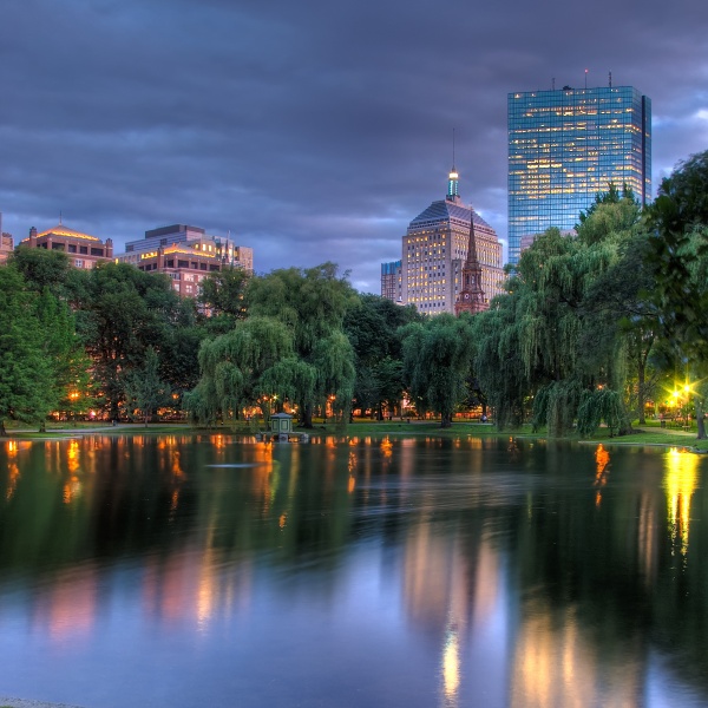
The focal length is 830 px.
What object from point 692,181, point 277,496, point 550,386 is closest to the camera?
point 692,181

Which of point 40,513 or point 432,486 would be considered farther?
point 432,486

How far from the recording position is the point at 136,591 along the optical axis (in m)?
10.6

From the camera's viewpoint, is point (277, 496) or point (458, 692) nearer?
point (458, 692)

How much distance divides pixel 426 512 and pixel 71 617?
9909mm

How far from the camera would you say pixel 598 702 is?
691 cm

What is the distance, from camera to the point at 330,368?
62.0 meters

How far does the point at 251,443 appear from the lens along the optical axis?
163 ft

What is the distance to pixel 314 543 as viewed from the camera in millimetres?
14203

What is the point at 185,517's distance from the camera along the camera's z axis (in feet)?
56.8

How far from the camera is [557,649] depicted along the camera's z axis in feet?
27.3

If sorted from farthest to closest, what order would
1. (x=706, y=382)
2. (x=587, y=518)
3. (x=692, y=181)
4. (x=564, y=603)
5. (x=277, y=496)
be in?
1. (x=706, y=382)
2. (x=277, y=496)
3. (x=587, y=518)
4. (x=564, y=603)
5. (x=692, y=181)

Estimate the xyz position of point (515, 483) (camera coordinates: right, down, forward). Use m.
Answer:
(4.83, 3.87, 24.88)

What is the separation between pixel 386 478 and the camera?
2642 centimetres

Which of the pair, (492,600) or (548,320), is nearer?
(492,600)

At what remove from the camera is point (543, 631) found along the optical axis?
29.4 feet

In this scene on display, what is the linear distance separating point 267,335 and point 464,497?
4072 centimetres

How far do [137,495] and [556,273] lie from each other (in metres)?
33.4

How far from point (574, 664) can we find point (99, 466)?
26.2 m

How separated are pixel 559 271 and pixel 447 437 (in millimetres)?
17484

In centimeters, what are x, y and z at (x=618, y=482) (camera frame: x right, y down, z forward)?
(800, 387, 2506)

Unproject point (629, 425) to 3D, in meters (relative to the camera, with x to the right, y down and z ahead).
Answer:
(16.81, 4.36, 50.66)

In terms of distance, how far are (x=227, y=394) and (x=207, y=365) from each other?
11.2 feet
